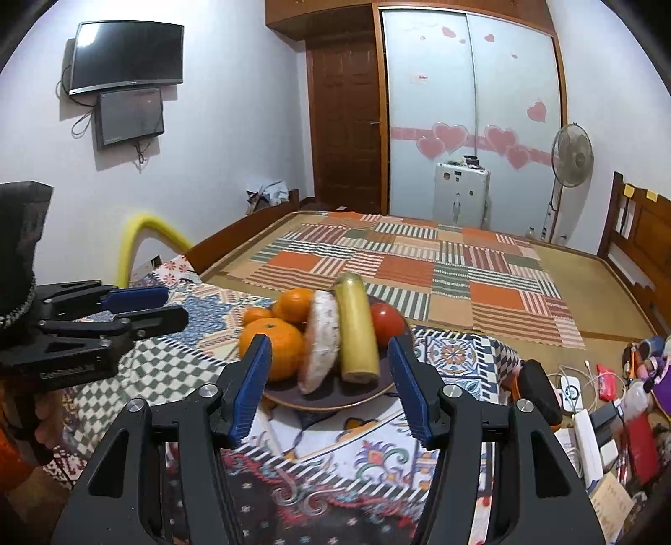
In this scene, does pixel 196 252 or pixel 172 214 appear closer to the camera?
pixel 196 252

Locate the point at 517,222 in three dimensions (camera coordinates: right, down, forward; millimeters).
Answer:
(1542, -456, 1662)

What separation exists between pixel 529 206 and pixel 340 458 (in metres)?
2.232

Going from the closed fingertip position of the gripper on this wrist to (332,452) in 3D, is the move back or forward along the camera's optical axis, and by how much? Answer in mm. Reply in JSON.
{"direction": "forward", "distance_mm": 58}

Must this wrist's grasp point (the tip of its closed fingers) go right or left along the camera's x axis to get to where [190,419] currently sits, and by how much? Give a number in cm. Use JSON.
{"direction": "left", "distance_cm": 4.3}

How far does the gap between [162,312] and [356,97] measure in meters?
2.799

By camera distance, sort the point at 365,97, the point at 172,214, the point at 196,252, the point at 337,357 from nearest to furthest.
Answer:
the point at 337,357, the point at 196,252, the point at 172,214, the point at 365,97

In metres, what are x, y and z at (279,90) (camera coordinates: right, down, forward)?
(-0.474, -1.822, 2.006)

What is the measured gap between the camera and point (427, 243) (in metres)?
1.006

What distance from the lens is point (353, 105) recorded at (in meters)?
2.243

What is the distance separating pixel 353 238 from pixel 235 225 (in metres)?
0.497

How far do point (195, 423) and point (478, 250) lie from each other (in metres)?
1.104

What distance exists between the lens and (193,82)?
1.138 m

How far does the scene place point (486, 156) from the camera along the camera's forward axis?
155.3 cm

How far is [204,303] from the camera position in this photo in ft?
1.319

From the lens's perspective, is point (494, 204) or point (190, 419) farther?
point (494, 204)

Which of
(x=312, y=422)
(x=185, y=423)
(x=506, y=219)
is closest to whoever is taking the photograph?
(x=185, y=423)

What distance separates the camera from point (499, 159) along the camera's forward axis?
1514 mm

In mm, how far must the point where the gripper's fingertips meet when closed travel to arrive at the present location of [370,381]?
125

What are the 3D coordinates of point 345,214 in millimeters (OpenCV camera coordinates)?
(95, -339, 1357)

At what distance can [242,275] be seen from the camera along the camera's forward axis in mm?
856

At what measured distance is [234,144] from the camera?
5.531 feet

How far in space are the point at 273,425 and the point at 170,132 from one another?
1.612 metres

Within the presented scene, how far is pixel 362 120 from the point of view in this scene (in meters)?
2.293

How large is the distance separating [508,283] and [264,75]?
240.4 cm

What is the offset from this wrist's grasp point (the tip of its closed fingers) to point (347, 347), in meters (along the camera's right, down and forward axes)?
(0.017, 0.027, 0.101)

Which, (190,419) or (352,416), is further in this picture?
(352,416)
